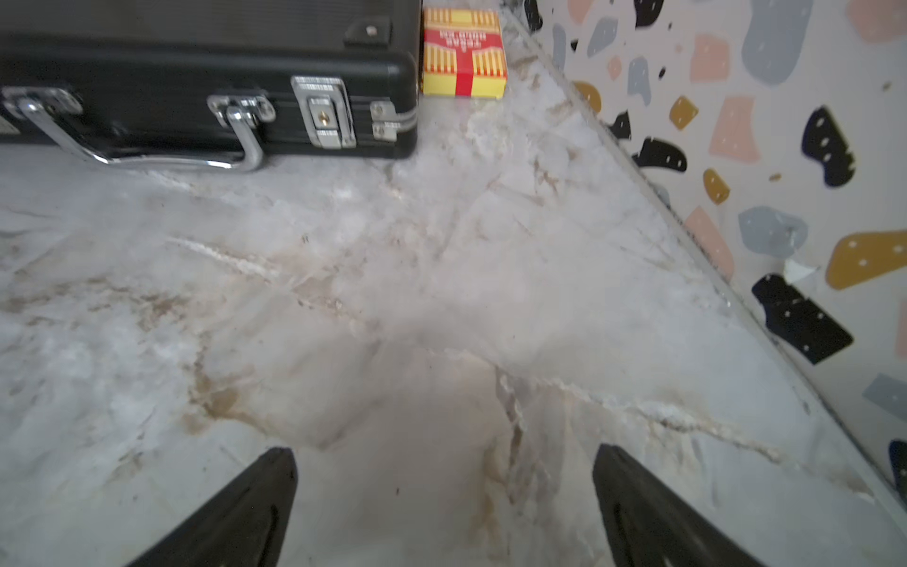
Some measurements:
Question: I'd like the distance from the camera to the storage box at (464, 62). I need it in centimetres. Tell me briefly.
Answer: 25.0 cm or so.

Question: How far should you strafe to line up with the storage box at (464, 62) in centimetres? Tell me briefly.
Answer: Just about 1.1 cm right.

Question: Need the vertical delta between the gripper's pointing axis and the storage box at (464, 62) in end-effector coordinates. I need it in centimetres. Tell me briefly.
Answer: You need 12.0 cm up.

